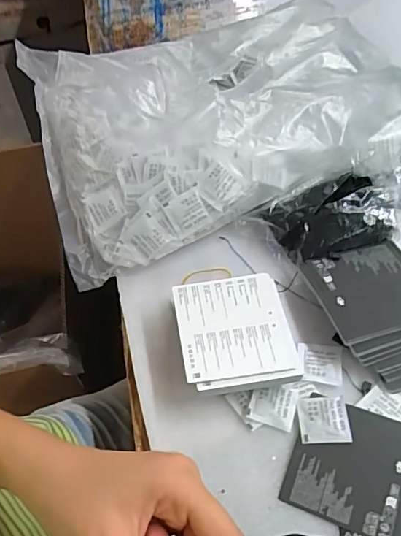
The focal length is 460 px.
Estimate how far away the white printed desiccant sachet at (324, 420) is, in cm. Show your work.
Opposite edges: (297, 419), (348, 419)
True size ~ 4.3 cm
Apparent size = 348 - 297 = 51 px
Distance = focal length * true size / apparent size = 460 * 4.3 / 51 = 38.8 cm
